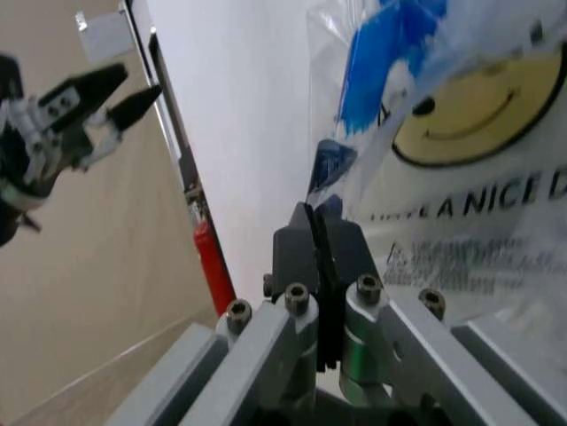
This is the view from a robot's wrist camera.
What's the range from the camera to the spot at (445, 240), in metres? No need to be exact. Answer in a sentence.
The spot at (445, 240) appears at a camera distance of 0.32m.
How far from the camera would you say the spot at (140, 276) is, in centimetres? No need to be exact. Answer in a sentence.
The estimated depth of the spot at (140, 276) from the camera is 195cm.
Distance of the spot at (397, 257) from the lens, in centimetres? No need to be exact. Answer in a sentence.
The z-distance from the camera to the spot at (397, 257) is 37cm.
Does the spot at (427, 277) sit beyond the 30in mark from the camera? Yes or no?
no
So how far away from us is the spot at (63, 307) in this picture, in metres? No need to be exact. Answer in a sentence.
The depth of the spot at (63, 307) is 1.77m.
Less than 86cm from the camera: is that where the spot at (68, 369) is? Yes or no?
no
